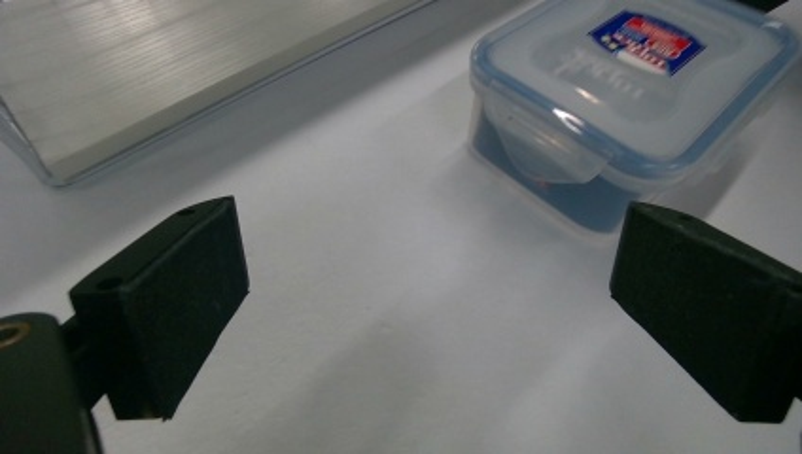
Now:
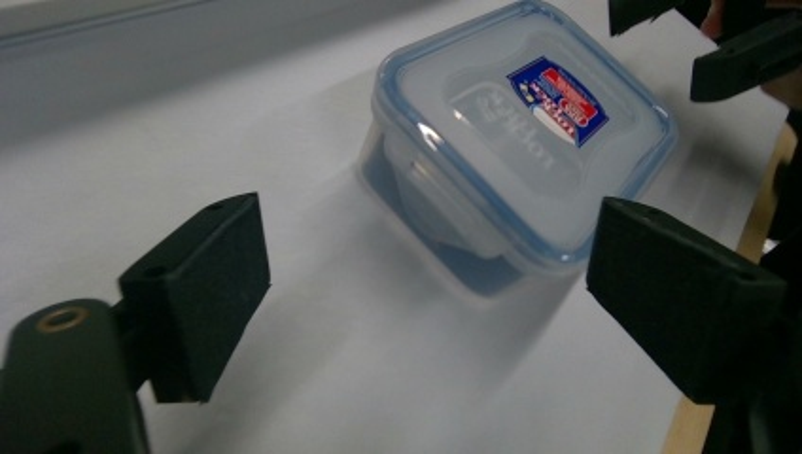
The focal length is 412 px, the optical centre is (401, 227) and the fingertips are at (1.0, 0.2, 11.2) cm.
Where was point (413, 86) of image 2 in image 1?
[502, 57]
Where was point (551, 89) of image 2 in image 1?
[635, 34]
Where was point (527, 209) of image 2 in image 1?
[620, 132]
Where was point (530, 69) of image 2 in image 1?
[612, 22]
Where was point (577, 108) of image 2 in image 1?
[667, 44]
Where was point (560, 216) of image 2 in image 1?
[658, 134]
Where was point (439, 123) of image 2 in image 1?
[528, 80]
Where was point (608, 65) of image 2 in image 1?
[703, 2]
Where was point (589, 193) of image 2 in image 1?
[686, 112]
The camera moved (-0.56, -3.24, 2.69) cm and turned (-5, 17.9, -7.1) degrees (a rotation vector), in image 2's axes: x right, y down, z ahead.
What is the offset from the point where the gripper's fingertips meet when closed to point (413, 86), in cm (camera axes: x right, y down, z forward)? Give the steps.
Match in image 1: (502, 57)
Lens distortion: small
Corrected for the turn = (502, 57) rotated by (5, -17.9, 7.1) degrees = (395, 26)
Disparity in y = 26 - 86 = -60 px
Pixels from centre = 26 - 227 = -201 px
Depth = (focal length · move down - pixels from centre · move ahead) / disparity = (412 · (-3.24) - (-201) · 2.69) / (-60) = (-1334.88 - (-540.69)) / (-60) = -794.19 / (-60) = 13.2 cm
Right of the camera = (x - centre x) · depth / focal length = (413 - 401) · 13.2 / 412 = 0.4 cm
Down from the camera = (y - centre y) · depth / focal length = (86 - 227) · 13.2 / 412 = -4.5 cm
Offset = (right, down, depth) - fingertips = (0.4, -4.5, 13.2) - (1.0, 0.2, 11.2) = (-0.6, -4.7, 2.0) cm
If I closed now, would that point be between the fingertips? no
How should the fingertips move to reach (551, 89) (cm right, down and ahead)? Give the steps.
Match in image 1: (635, 34)
Lens distortion: small
Corrected for the turn = (635, 34) rotated by (5, -17.9, 7.1) degrees = (513, 36)
Disparity in y = 36 - 89 = -53 px
Pixels from centre = 36 - 227 = -191 px
Depth = (focal length · move down - pixels from centre · move ahead) / disparity = (412 · (-3.24) - (-191) · 2.69) / (-53) = (-1334.88 - (-513.79)) / (-53) = -821.09 / (-53) = 15.5 cm
Right of the camera = (x - centre x) · depth / focal length = (551 - 401) · 15.5 / 412 = 5.6 cm
Down from the camera = (y - centre y) · depth / focal length = (89 - 227) · 15.5 / 412 = -5.2 cm
Offset = (right, down, depth) - fingertips = (5.6, -5.2, 15.5) - (1.0, 0.2, 11.2) = (4.6, -5.4, 4.3) cm
If I closed now, would that point be between the fingertips? no
